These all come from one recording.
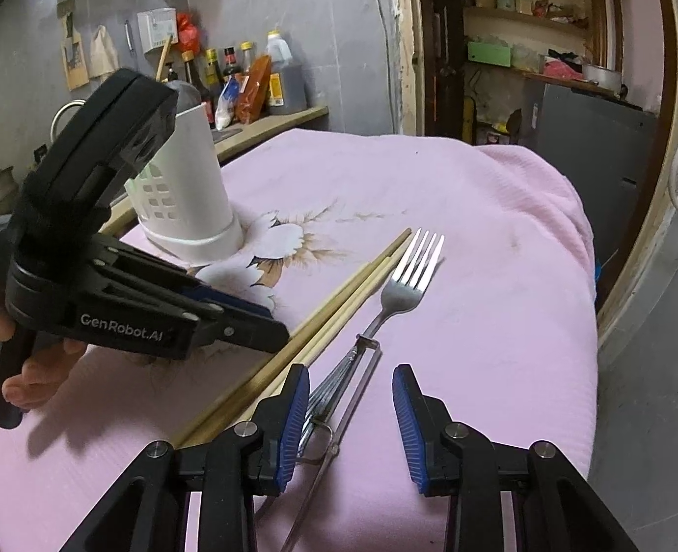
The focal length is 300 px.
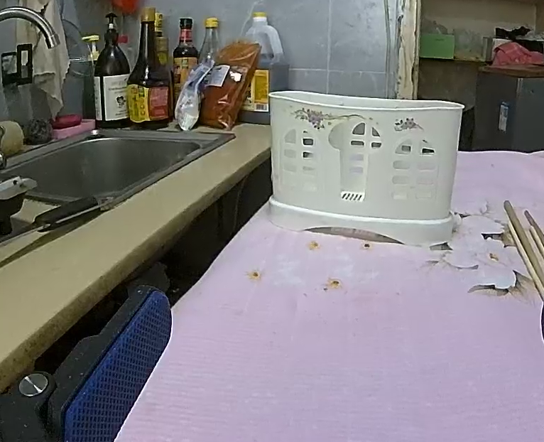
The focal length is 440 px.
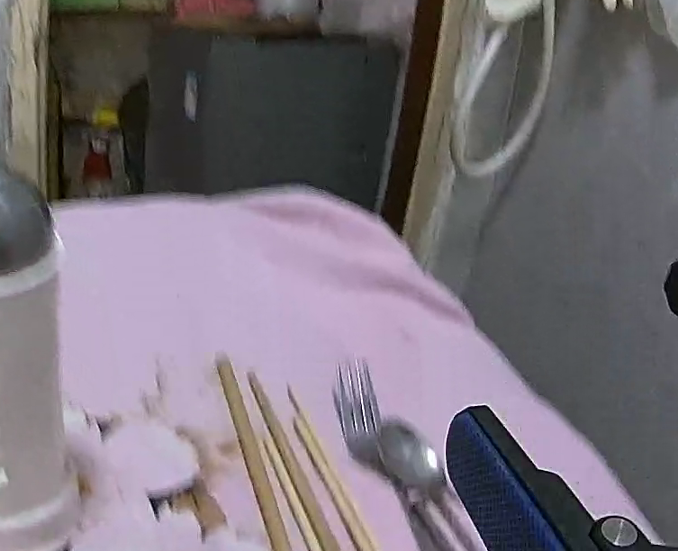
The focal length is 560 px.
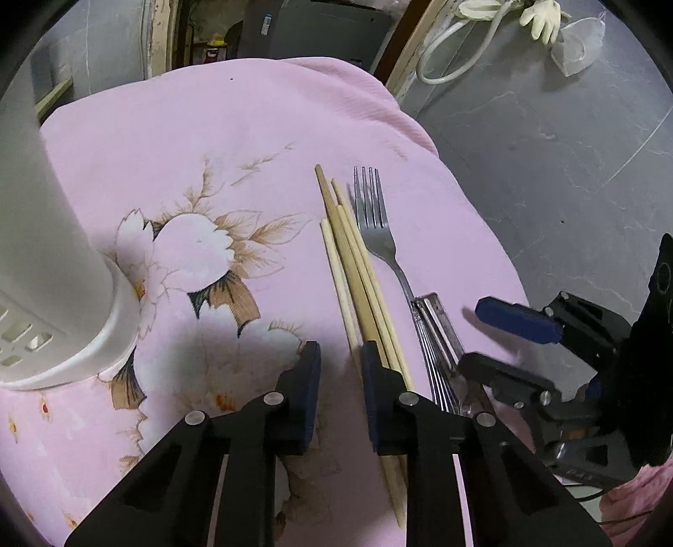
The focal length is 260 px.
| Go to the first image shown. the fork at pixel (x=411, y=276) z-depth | 20.3 cm |
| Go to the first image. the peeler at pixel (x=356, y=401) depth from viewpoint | 13.8 cm |
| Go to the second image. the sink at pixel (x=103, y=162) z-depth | 88.2 cm |
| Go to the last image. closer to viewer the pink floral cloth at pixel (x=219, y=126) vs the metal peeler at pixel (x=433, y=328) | The metal peeler |
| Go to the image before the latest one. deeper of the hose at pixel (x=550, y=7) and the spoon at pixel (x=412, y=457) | The hose |
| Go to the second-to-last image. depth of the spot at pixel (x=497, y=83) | 96.1 cm |
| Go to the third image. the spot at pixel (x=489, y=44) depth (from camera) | 80.2 cm |
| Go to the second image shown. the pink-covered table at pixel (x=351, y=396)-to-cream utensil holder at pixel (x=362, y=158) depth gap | 15.8 cm |
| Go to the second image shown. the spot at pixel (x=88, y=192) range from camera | 86.7 cm |
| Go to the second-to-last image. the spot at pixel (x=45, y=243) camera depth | 15.4 cm |
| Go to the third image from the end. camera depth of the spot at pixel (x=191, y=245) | 52.2 cm |
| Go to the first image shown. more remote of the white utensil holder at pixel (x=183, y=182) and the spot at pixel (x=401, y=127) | The spot at pixel (x=401, y=127) |
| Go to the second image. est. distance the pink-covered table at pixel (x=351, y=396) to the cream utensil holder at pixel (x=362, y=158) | 22.4 cm |
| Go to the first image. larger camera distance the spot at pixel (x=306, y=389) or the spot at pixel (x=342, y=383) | The spot at pixel (x=342, y=383) |
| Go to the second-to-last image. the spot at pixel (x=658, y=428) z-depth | 73.3 cm |
